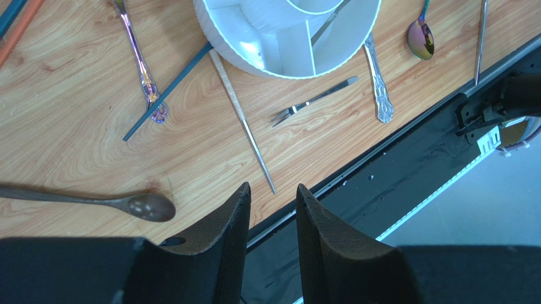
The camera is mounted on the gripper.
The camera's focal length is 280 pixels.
Before grasping the thin chopstick seen at (179, 79), does the gripper need to go left?
Yes
Would the hand remain short of the thin chopstick seen at (179, 79) following a 9 centimetres forward move along its axis?
Yes
